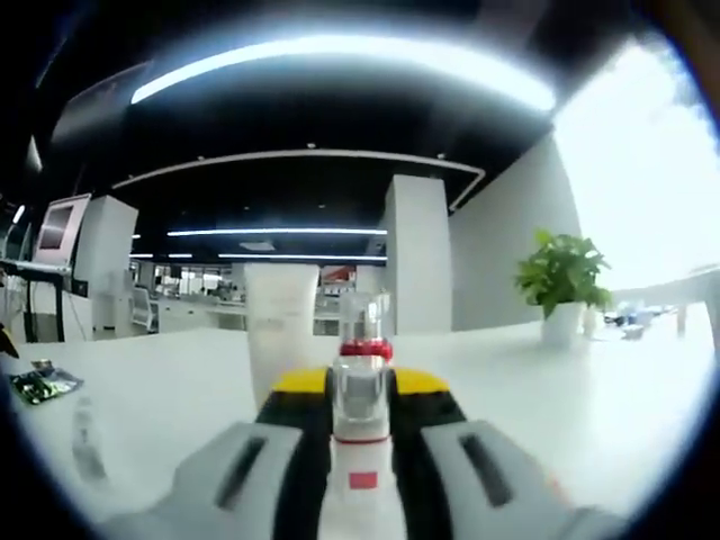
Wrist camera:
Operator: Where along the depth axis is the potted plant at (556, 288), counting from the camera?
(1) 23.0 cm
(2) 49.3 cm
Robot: (2) 49.3 cm
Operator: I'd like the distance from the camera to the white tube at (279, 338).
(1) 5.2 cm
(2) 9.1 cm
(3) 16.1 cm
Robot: (3) 16.1 cm
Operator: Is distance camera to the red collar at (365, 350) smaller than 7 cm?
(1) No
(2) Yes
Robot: (1) No
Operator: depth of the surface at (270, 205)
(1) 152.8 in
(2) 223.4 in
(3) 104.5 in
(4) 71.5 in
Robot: (1) 152.8 in
